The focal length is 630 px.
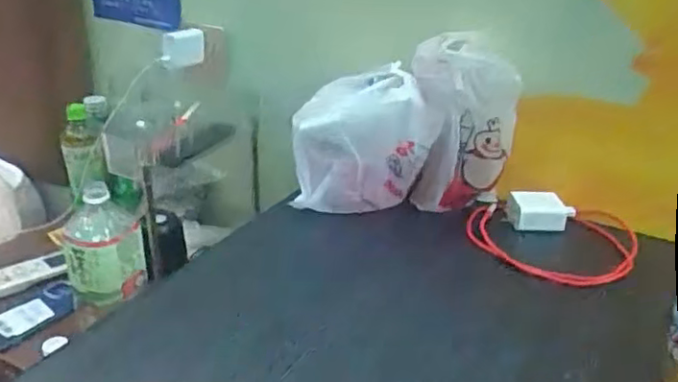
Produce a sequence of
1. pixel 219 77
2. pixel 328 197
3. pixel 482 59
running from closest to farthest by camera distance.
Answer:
1. pixel 482 59
2. pixel 328 197
3. pixel 219 77

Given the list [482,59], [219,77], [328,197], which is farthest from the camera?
[219,77]

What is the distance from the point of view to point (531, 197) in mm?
755

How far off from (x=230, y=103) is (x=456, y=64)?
1.378 ft

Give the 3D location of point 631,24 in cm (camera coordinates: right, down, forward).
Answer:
(33.5, -19.1, 71.6)

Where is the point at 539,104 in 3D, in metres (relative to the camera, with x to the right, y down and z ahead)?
(0.239, -0.104, 0.747)

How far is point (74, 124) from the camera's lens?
1027 mm

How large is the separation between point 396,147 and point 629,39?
0.995 ft

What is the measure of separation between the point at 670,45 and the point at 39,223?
3.167 feet

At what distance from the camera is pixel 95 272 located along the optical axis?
75.6 cm

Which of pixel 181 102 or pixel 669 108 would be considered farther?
pixel 181 102

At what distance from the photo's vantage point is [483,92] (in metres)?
0.680

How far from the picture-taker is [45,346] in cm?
81.3

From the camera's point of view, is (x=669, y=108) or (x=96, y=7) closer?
(x=669, y=108)

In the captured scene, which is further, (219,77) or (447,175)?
(219,77)

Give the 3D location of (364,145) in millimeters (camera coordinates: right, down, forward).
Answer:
(29, -53, 724)

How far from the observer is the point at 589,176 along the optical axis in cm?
75.6

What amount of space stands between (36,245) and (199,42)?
1.400 ft

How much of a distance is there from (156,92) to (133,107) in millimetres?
50

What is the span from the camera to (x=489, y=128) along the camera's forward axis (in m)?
0.693

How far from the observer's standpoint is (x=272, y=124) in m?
0.986

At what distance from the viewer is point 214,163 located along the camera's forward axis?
1018mm

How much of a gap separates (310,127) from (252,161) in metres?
0.332
